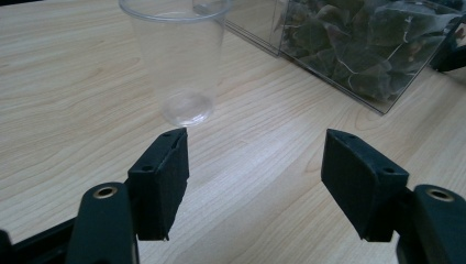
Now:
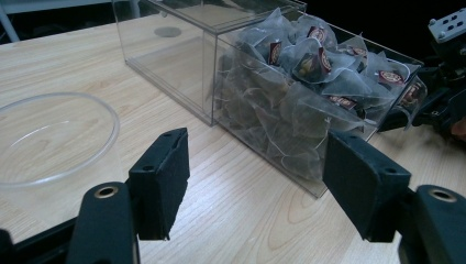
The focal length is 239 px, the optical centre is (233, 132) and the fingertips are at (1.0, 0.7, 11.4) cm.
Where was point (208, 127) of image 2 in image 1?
[273, 58]
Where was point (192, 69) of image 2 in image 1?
out of view
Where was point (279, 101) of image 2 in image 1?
[355, 14]
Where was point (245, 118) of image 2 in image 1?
[314, 41]
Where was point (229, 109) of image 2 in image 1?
[298, 36]
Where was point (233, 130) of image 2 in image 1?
[299, 58]
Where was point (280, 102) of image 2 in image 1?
[356, 15]
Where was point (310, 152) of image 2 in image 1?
[382, 64]
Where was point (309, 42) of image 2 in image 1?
out of view
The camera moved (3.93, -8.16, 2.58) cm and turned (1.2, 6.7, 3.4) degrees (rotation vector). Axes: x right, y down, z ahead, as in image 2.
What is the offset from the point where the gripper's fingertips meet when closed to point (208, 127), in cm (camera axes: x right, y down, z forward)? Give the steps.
In image 1: (273, 58)
Lens distortion: small
Without the rotation = (273, 58) rotated by (-1.2, -6.7, -3.4) degrees = (240, 63)
Parallax in y = 63 − 127 = -64 px
Pixels from centre = 63 − 132 = -69 px
Depth = (focal length × move down − pixels from centre × move ahead) / parallax = (239 × (-8.16) − (-69) × 2.58) / (-64) = (-1950.24 − (-178.02)) / (-64) = -1772.22 / (-64) = 27.7 cm
Right of the camera = (x − centre x) × depth / focal length = (208 − 233) × 27.7 / 239 = -2.9 cm
Down from the camera = (y − centre y) × depth / focal length = (127 − 132) × 27.7 / 239 = -0.6 cm
Offset = (right, down, depth) − fingertips = (-2.9, -0.6, 27.7) − (1.0, 0.7, 11.4) = (-3.9, -1.3, 16.3) cm
Between the fingers? no
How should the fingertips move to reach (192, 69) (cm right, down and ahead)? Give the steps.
In image 1: out of view, so can't triangulate
Depth ≈ 24.7 cm
Right of the camera = (x − centre x) × depth / focal length = (192 − 233) × 24.7 / 239 = -4.2 cm
Down from the camera = (y − centre y) × depth / focal length = (69 − 132) × 24.7 / 239 = -6.5 cm
Offset = (right, down, depth) − fingertips = (-4.2, -6.5, 24.7) − (1.0, 0.7, 11.4) = (-5.2, -7.2, 13.3) cm
Between the fingers? no
